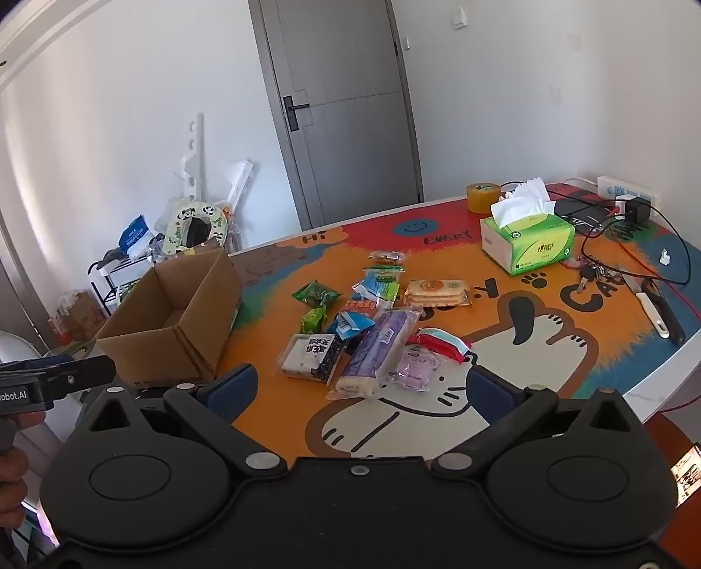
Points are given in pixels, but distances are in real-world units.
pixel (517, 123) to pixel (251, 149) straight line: 150.7 cm.
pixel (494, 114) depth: 105.5 cm.
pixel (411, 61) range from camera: 158.4 cm.
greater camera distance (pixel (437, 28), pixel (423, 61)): Pixel (423, 61).
